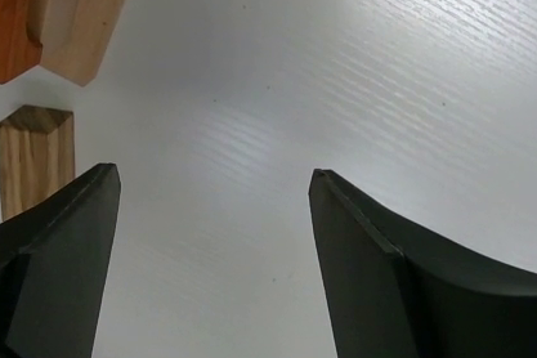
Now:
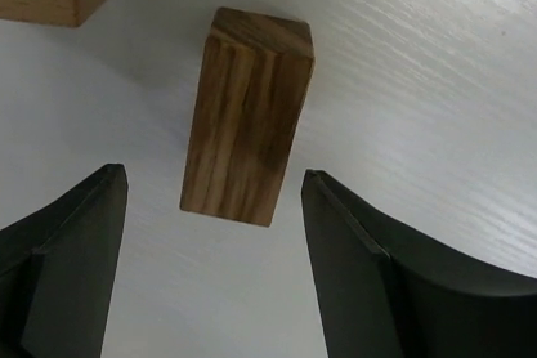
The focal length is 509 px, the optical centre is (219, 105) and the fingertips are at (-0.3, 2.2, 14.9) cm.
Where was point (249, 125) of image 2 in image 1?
[25, 171]
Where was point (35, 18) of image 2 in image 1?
out of view
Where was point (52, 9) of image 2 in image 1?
out of view
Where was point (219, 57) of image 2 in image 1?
[2, 133]
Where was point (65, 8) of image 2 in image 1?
out of view
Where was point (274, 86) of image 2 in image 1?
[32, 149]
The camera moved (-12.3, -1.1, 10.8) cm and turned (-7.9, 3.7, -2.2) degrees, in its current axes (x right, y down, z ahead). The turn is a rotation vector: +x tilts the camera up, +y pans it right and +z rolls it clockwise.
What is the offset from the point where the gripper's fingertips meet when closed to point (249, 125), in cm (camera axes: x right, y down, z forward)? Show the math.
Match in image 1: (25, 171)
Lens distortion: small
With the camera's turn undone = (25, 171) rotated by (7.9, -3.7, 2.2) degrees = (-13, 93)
Disparity in x = -13 − 249 = -262 px
Pixels from centre = -13 − 219 = -232 px
Depth = (focal length × move right − pixels from centre × move ahead) / disparity = (509 × (-12.3) − (-232) × 10.8) / (-262) = (-6260.7 − (-2505.6)) / (-262) = -3755.1 / (-262) = 14.3 cm
Right of the camera = (x − centre x) × depth / focal length = (249 − 219) × 14.3 / 509 = 0.8 cm
Down from the camera = (y − centre y) × depth / focal length = (125 − 105) × 14.3 / 509 = 0.6 cm
From the fingertips = (right, down, depth) − fingertips = (0.8, 0.6, 14.3) − (-0.3, 2.2, 14.9) = (1.1, -1.6, -0.6) cm
Is that point where the fingertips would close? maybe
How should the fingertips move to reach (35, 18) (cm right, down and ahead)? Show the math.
Match in image 1: out of view, so can't triangulate
Estimated depth ≈ 13.4 cm
Right of the camera = (x − centre x) × depth / focal length = (35 − 219) × 13.4 / 509 = -4.8 cm
Down from the camera = (y − centre y) × depth / focal length = (18 − 105) × 13.4 / 509 = -2.3 cm
From the fingertips = (right, down, depth) − fingertips = (-4.8, -2.3, 13.4) − (-0.3, 2.2, 14.9) = (-4.5, -4.5, -1.5) cm
Is that point where the fingertips would close? no
